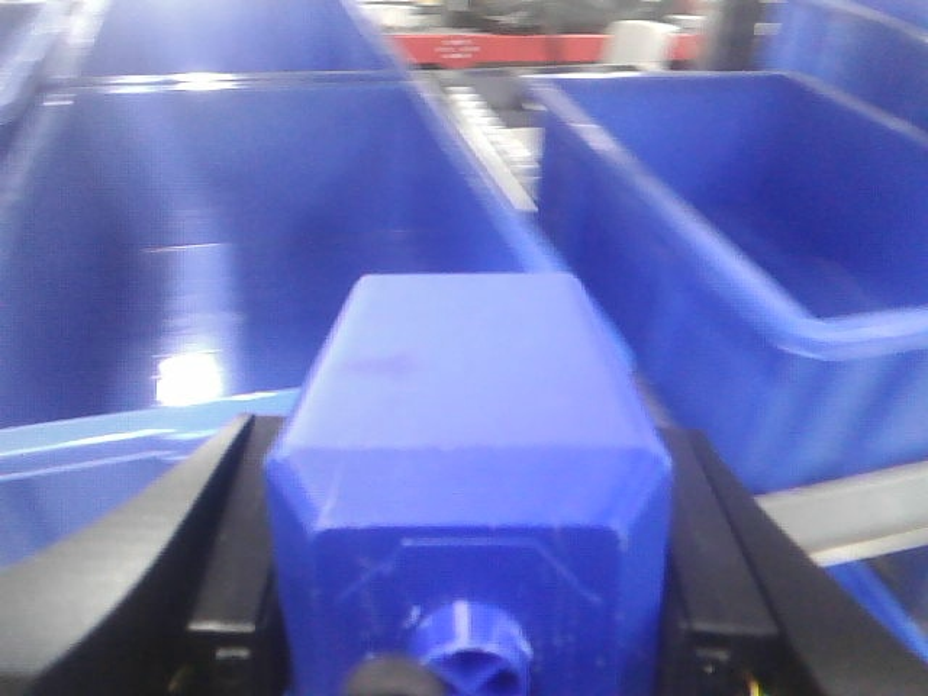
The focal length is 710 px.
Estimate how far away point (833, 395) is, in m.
0.457
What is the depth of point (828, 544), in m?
0.528
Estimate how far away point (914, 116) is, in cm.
82.0
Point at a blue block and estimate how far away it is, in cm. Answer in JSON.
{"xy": [469, 474], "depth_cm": 7.3}
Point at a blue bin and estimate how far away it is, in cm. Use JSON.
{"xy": [740, 216], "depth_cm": 89.2}
